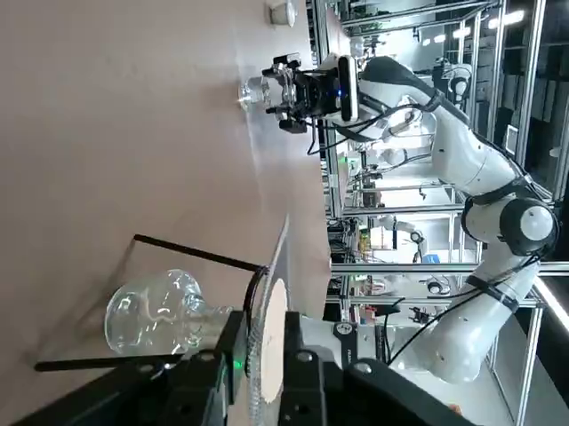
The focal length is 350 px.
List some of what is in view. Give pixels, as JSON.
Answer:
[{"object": "net", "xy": [271, 319]}]

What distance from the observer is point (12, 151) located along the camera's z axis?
19.5 centimetres

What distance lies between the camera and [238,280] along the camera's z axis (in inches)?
20.18

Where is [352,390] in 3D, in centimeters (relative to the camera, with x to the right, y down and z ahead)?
(1.9, 5.0, 9.9)

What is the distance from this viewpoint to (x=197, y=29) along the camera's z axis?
415mm

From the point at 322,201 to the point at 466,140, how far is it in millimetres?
695

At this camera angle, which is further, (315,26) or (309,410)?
(315,26)

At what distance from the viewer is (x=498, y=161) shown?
73.6 cm

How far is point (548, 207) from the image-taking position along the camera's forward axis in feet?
2.276

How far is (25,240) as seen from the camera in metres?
0.200

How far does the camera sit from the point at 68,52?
23.4 centimetres

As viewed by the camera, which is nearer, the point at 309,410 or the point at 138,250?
the point at 309,410

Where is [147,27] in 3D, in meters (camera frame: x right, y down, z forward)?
(-0.129, -0.177, 0.319)

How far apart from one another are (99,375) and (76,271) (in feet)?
0.266

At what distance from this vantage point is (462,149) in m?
0.724

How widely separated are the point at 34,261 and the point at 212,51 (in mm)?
352

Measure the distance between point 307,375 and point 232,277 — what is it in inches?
15.93

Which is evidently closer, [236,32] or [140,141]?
[140,141]
